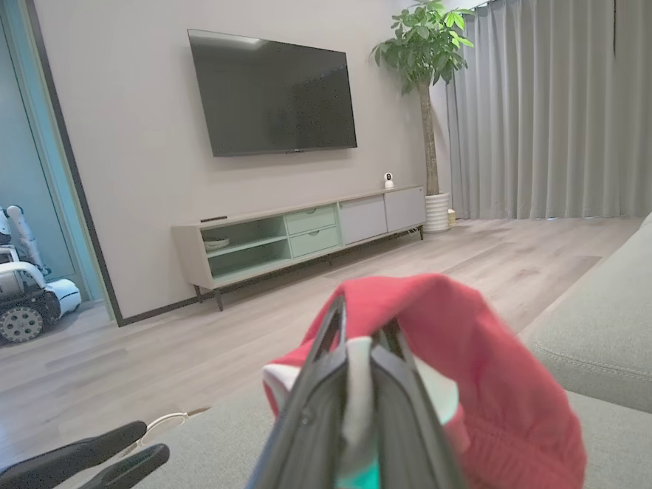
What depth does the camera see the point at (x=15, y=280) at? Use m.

2.286 m

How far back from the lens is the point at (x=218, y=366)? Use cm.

142.5 cm

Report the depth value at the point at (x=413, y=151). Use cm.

367.4 cm

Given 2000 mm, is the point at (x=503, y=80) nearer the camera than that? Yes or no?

no

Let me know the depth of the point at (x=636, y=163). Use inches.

110.1 in

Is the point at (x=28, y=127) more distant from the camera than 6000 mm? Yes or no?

no

